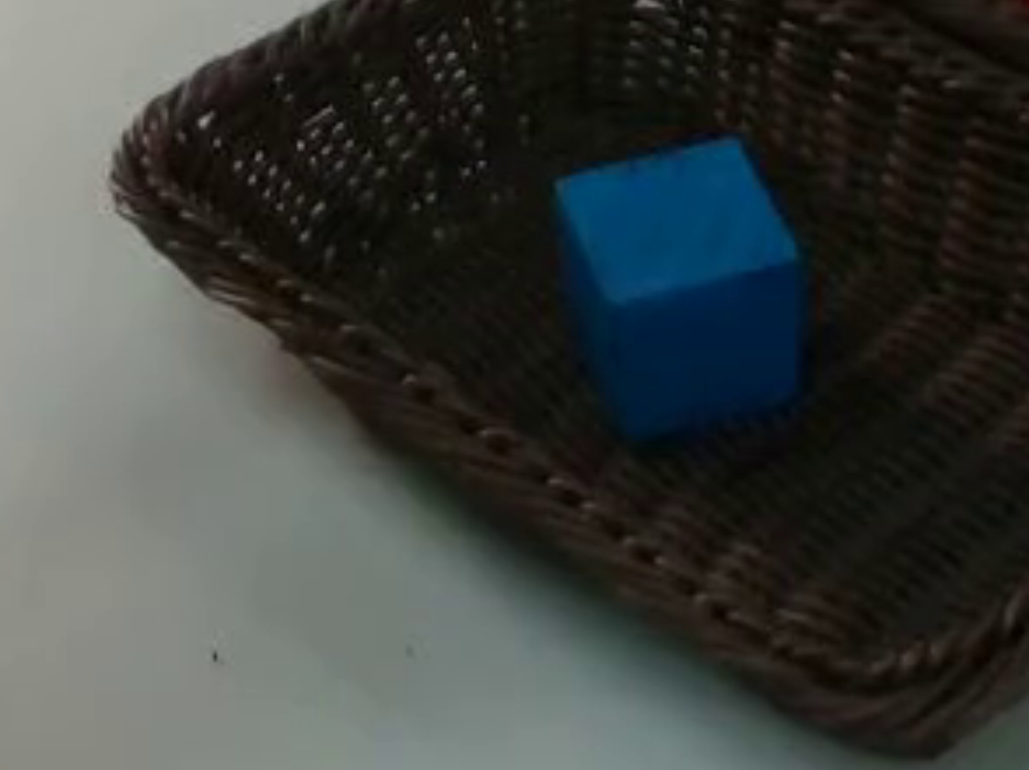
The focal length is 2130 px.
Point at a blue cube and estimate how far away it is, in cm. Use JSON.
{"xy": [684, 274], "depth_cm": 51.1}
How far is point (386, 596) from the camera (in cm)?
53.1
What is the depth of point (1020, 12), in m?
0.564
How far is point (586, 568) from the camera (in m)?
0.484
